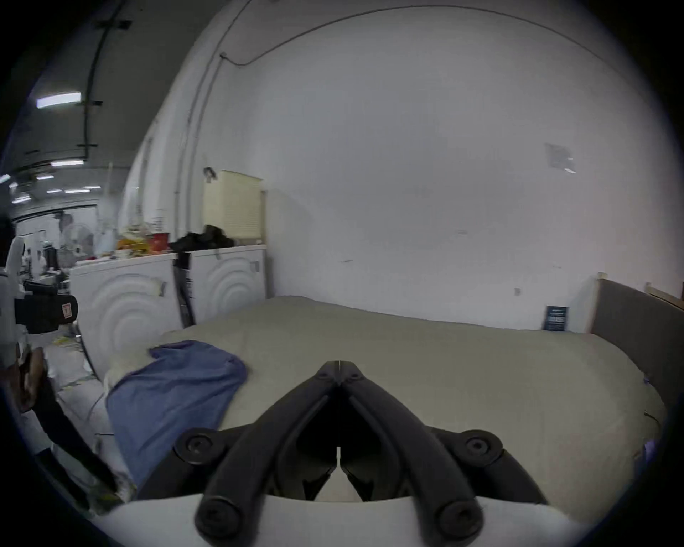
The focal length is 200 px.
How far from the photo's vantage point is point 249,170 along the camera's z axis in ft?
4.91

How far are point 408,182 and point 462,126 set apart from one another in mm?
481

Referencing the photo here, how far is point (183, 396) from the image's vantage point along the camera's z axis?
13.89 inches

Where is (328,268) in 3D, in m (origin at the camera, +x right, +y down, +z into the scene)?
(-0.087, -0.036, 1.277)

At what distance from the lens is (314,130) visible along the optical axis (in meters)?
1.18

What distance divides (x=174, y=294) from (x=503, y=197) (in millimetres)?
1714

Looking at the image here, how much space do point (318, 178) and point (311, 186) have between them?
0.07m

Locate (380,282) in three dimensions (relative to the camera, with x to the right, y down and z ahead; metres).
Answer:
(0.217, 0.047, 1.138)

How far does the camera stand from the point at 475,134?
0.76m

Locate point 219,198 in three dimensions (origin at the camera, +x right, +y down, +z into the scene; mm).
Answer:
(-750, -462, 1045)

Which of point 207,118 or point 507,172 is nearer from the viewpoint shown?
point 507,172

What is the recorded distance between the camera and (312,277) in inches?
52.71

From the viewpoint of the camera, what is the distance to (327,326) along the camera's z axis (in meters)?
0.89

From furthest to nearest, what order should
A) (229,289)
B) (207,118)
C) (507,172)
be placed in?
(207,118) > (229,289) > (507,172)

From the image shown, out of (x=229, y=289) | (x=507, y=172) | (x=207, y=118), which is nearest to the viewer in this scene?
(x=507, y=172)

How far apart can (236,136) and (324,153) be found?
1.18 m

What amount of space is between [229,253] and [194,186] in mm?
1090

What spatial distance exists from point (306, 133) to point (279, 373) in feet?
4.80

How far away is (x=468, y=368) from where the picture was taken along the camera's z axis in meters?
0.53

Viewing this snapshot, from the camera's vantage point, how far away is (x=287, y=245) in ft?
4.58

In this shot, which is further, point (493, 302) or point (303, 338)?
point (493, 302)

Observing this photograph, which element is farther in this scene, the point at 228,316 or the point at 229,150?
the point at 229,150

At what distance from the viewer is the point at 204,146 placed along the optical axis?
1434 mm
